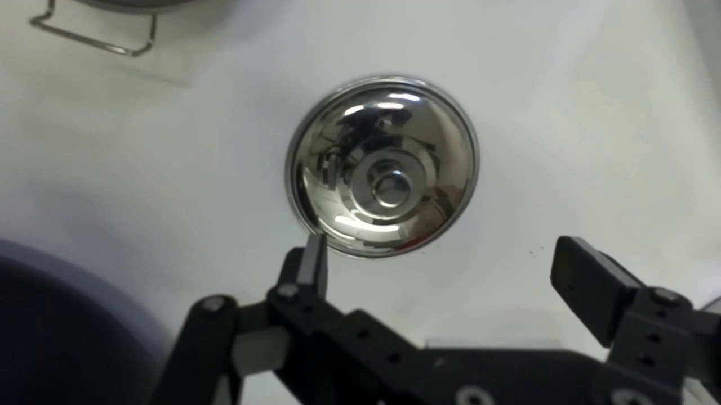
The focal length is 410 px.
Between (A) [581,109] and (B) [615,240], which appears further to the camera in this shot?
(B) [615,240]

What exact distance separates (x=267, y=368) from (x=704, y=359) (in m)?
0.12

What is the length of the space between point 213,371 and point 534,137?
0.18 meters

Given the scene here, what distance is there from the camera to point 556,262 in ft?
0.53

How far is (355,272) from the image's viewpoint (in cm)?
22.6

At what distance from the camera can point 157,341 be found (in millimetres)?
230

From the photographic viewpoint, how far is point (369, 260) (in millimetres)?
224

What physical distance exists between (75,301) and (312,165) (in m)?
0.12

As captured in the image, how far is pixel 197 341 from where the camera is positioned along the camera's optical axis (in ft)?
0.31

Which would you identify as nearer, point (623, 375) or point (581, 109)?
point (623, 375)

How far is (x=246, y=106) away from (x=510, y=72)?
121 mm

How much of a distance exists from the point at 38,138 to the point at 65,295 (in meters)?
0.07

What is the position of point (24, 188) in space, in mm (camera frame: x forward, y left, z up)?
(187, 152, 7)

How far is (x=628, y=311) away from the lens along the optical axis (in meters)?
0.10

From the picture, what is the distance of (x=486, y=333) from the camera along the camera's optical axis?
0.844 ft

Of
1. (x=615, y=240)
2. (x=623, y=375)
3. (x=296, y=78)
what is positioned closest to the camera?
(x=623, y=375)

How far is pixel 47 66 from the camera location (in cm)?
16.7

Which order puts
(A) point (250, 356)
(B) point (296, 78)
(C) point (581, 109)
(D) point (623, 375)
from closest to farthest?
(D) point (623, 375) → (A) point (250, 356) → (B) point (296, 78) → (C) point (581, 109)

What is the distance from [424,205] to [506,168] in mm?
46

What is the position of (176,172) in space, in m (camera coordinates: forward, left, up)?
(0.192, 0.086, 0.015)

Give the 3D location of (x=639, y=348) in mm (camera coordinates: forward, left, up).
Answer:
(88, -59, -31)

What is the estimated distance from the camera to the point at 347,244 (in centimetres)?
21.8

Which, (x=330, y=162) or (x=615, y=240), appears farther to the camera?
(x=615, y=240)
